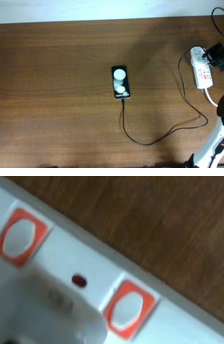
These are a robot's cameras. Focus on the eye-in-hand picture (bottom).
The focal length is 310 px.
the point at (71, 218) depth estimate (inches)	6.2
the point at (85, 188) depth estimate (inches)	6.0
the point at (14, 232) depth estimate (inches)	5.5
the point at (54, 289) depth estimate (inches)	4.7
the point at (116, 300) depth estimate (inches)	5.3
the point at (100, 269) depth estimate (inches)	5.4
